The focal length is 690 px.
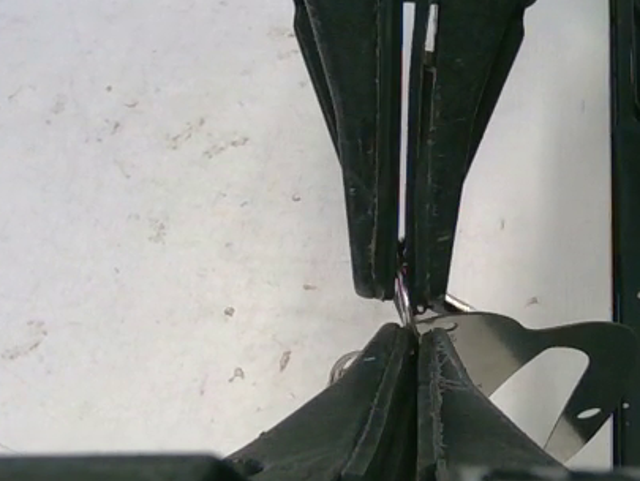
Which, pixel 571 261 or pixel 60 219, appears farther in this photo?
pixel 60 219

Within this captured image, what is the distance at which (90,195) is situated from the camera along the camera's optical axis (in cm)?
44.8

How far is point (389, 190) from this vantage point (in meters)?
0.130

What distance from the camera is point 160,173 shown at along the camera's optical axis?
0.444 metres

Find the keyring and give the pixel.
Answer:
(552, 358)

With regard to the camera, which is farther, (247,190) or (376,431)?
(247,190)

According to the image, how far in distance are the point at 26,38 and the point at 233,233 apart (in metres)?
0.284

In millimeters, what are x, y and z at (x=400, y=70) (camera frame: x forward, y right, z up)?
(123, 15, 30)

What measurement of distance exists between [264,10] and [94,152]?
0.525 feet

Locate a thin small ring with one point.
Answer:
(403, 298)

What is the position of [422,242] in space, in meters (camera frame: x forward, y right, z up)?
(0.133, 0.021, 0.000)

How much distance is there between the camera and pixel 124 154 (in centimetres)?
46.3

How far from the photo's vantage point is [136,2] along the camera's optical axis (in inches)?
22.27

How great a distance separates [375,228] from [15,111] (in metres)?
0.450

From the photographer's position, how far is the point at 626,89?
1.275ft

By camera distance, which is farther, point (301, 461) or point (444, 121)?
point (444, 121)

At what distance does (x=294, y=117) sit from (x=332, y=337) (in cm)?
16.3

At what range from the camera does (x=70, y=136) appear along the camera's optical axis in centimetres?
48.6

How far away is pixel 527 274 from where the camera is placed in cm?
33.4
